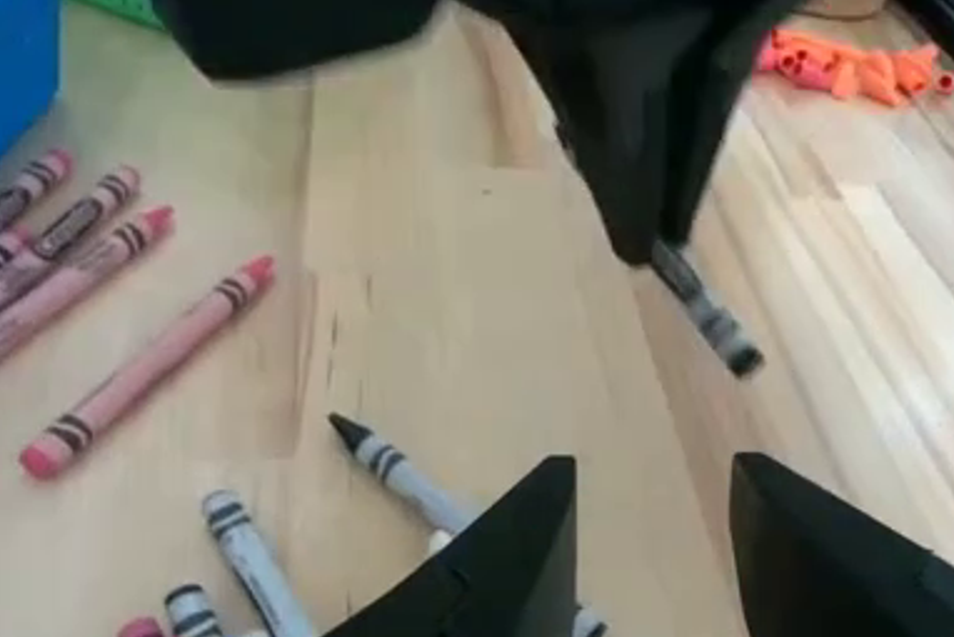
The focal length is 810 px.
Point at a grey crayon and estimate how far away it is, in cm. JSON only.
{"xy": [373, 450], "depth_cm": 21.4}
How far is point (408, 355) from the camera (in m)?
0.247
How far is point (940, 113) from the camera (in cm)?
45.5
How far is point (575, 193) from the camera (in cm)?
32.4
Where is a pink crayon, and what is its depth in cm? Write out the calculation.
Pixel: (128, 385)
Endpoints: (27, 472), (274, 260)
Size in the image = sqrt((274 - 27)^2 + (472 - 260)^2) = 326 px
Physical size: about 9.1 cm
Depth = focal length * physical size / size in the image = 810 * 9.1 / 326 = 22.6 cm
